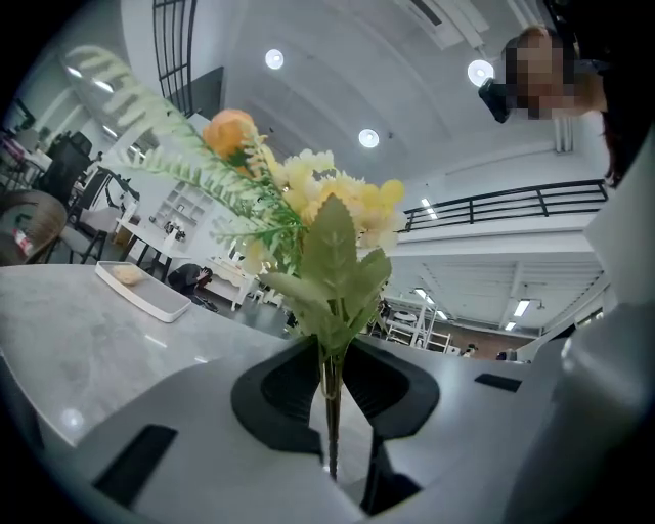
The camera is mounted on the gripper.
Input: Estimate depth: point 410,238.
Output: Point 410,238 lies at roughly 2.49 m from the camera.
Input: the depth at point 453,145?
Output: The camera sees point 453,145 at a depth of 2.57 m.
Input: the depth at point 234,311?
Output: The distance between the lens and point 234,311 is 2.65 m.
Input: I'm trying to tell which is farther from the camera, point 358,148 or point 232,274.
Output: Seen from the camera, of point 358,148 and point 232,274 the further one is point 358,148.
